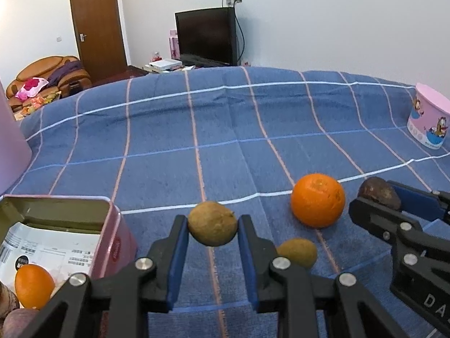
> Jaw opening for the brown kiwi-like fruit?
27 mm.
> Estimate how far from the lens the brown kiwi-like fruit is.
110 mm.
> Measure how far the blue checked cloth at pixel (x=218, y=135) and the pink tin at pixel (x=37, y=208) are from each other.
222 mm.
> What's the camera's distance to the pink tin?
154 mm.
